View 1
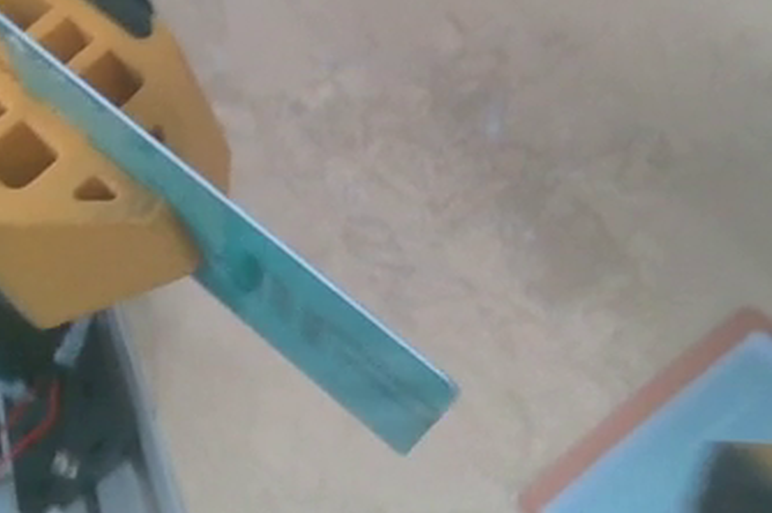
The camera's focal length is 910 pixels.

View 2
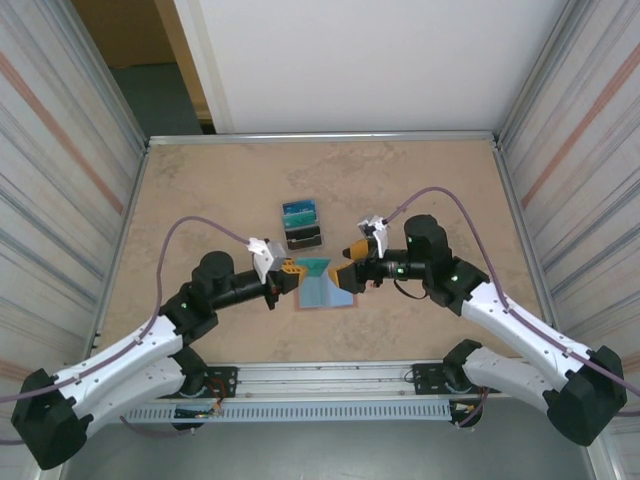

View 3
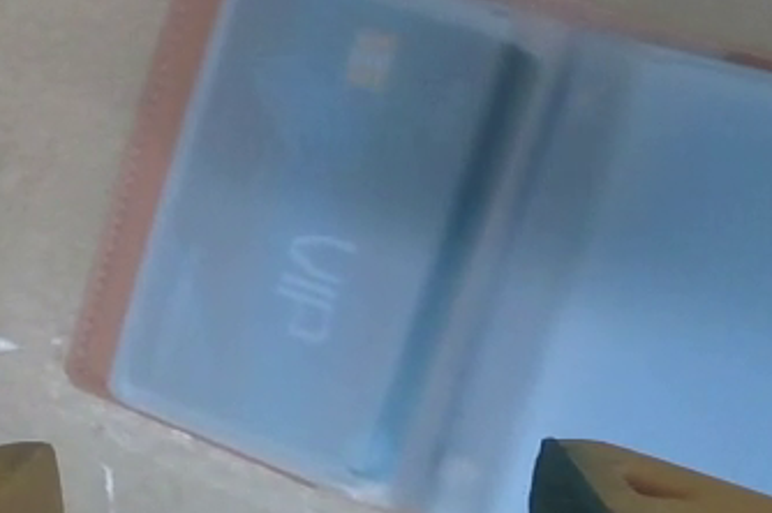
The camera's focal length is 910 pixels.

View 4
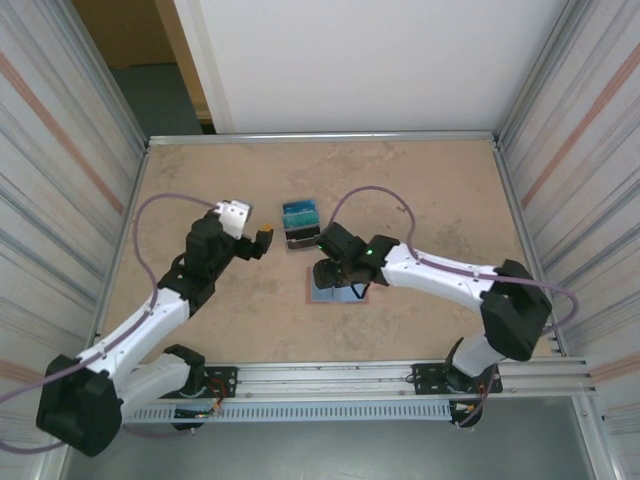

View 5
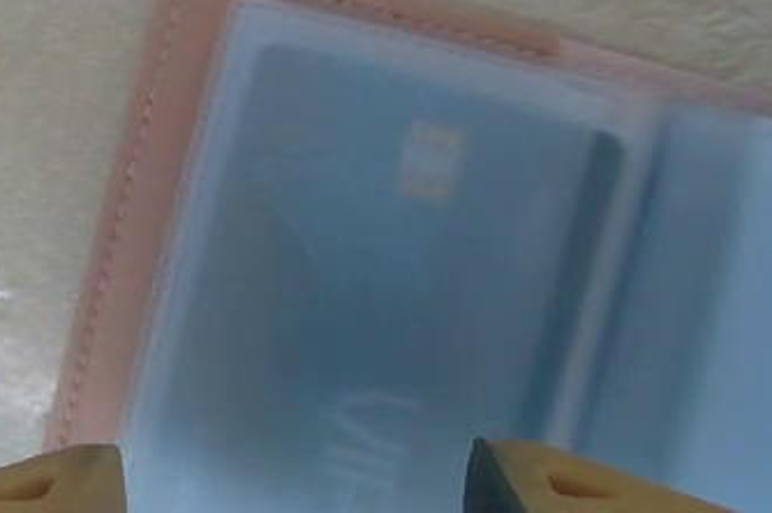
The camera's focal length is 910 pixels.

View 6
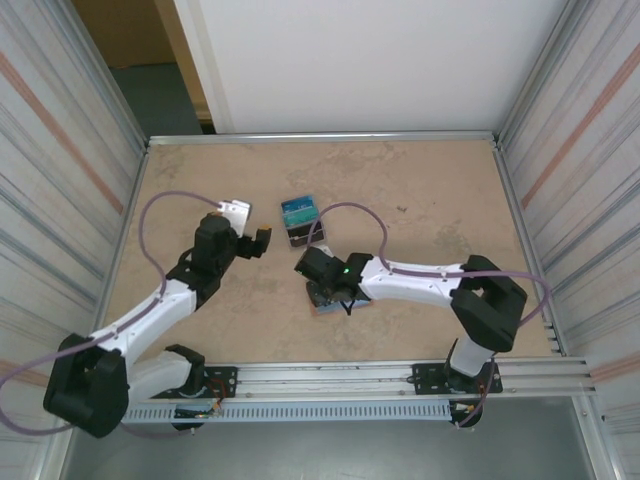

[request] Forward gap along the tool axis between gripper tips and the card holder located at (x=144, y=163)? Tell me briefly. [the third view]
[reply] About 0.098m along the axis.
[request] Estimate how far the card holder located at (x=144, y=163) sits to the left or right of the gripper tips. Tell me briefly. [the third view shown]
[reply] Best guess: 0.033m to the left.
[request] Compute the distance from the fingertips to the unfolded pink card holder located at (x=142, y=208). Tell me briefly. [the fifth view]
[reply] approx 0.059m
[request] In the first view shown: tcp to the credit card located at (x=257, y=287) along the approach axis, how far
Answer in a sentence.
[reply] The credit card located at (x=257, y=287) is 0.048m ahead.
